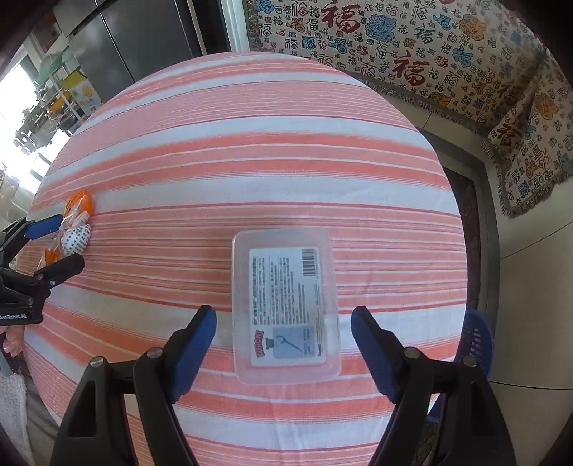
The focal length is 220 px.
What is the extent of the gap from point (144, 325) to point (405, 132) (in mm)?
324

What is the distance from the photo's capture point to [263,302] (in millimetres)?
148

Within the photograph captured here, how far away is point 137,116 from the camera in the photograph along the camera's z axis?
22.9 cm

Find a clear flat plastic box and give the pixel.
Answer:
(285, 305)

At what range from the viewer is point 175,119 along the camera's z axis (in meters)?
0.215

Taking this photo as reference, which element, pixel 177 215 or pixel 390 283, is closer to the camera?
pixel 390 283

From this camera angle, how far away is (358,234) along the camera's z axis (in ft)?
0.536

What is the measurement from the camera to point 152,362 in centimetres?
6.3

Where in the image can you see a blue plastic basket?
[476,341]

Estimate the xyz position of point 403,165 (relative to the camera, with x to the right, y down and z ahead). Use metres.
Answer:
(0.118, -0.082, 0.183)

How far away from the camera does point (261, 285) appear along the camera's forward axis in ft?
0.496

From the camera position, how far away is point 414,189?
6.90 inches

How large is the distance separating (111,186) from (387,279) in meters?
0.295

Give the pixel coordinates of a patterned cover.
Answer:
(412, 54)

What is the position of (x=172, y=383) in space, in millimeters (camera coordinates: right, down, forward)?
(-40, 48, 61)

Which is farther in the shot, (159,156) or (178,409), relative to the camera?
(159,156)

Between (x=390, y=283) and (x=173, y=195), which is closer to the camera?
(x=390, y=283)

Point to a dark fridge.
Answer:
(143,39)

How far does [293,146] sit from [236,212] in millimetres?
82

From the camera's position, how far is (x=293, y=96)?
0.216m

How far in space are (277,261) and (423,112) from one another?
2.742 feet
